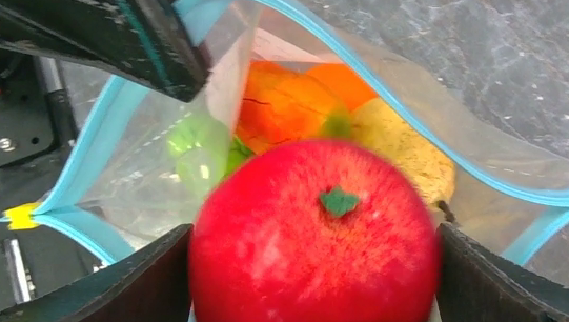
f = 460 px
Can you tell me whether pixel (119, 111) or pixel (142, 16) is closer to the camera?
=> Pixel (142, 16)
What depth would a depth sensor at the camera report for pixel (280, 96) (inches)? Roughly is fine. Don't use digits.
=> Nine inches
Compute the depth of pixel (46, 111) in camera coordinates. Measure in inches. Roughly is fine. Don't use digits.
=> Fifteen inches
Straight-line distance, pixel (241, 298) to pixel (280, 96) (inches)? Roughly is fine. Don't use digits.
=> Five inches
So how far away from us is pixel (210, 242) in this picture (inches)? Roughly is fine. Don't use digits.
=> Five inches
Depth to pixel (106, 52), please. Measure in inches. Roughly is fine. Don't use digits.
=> Five inches
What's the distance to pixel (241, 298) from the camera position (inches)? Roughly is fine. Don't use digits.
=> Four inches
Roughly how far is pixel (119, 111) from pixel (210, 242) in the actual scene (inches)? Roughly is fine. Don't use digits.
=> Three inches
